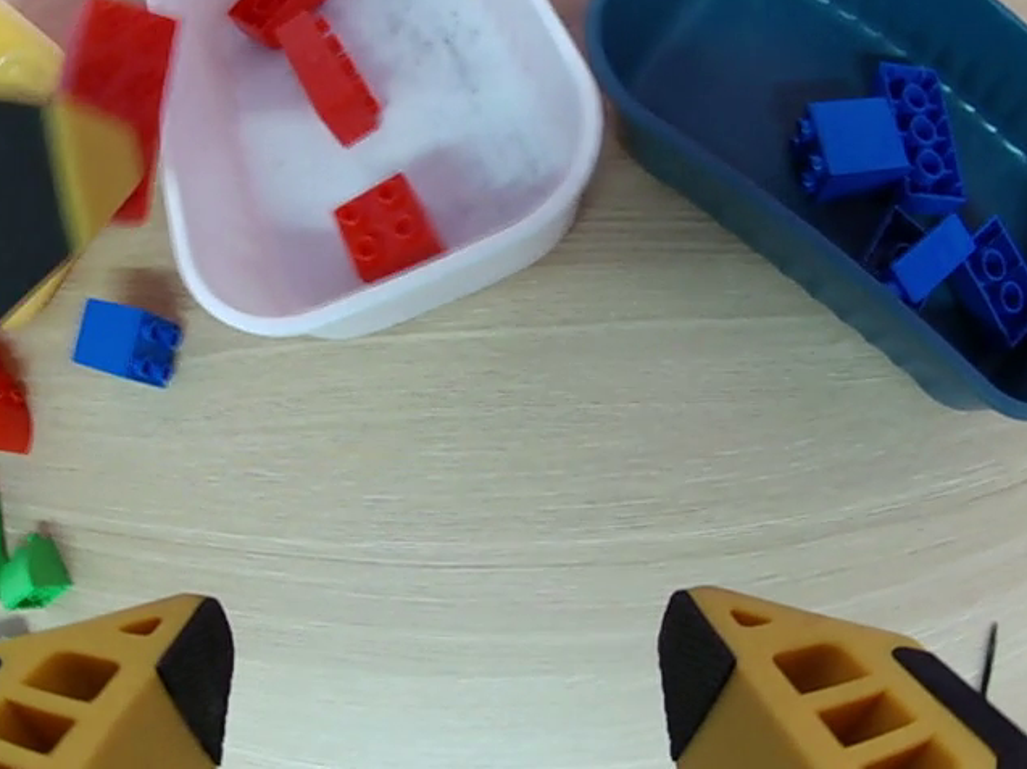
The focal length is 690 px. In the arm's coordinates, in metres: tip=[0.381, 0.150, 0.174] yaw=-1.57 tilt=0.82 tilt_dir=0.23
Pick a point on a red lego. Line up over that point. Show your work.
Red lego: pixel (389, 236)
Going straight down, the gripper lands at: (546, 556)
Error right in the image ≈ -0.049 m
Error up in the image ≈ 0.118 m
Image right, in the arm's axes = (cos(yaw), sin(yaw)) = (cos(-1.57), sin(-1.57)) = (0.001, -1.000)
Image up, in the arm's axes = (-sin(yaw), cos(yaw)) = (1.000, 0.001)
Move = error right × image right + error up × image up = -0.049 × (0.001, -1.000) + 0.118 × (1.000, 0.001) = (0.118, 0.049) m
Target = tip + move = (0.381, 0.150) + (0.118, 0.049) = (0.499, 0.199) m
Length of the move = √(0.118² + 0.049²) = 0.128 m
Lined up before moving (within 0.02 m)? 0.128 ≥ 0.02, so no
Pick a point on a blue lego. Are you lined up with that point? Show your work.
Blue lego: pixel (124, 342)
Going straight down, the gripper lands at: (546, 556)
Error right in the image ≈ -0.177 m
Error up in the image ≈ 0.087 m
Image right, in the arm's axes = (cos(yaw), sin(yaw)) = (cos(-1.57), sin(-1.57)) = (0.001, -1.000)
Image up, in the arm's axes = (-sin(yaw), cos(yaw)) = (1.000, 0.001)
Move = error right × image right + error up × image up = -0.177 × (0.001, -1.000) + 0.087 × (1.000, 0.001) = (0.087, 0.177) m
Target = tip + move = (0.381, 0.150) + (0.087, 0.177) = (0.468, 0.327) m
Length of the move = √(0.087² + 0.177²) = 0.197 m
Lined up (within 0.02 m)? 0.197 ≥ 0.02, so no
